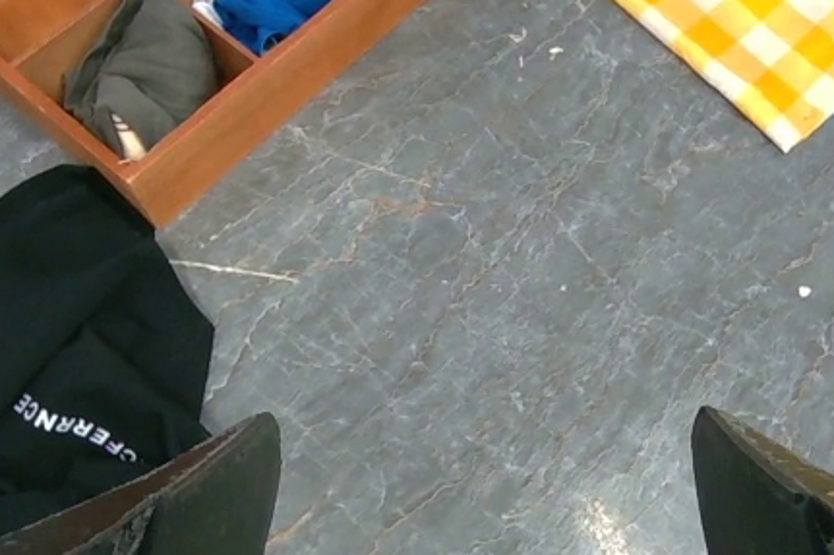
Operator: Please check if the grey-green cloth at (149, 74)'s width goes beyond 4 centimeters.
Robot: yes
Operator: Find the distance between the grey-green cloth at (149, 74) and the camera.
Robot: 0.369 meters
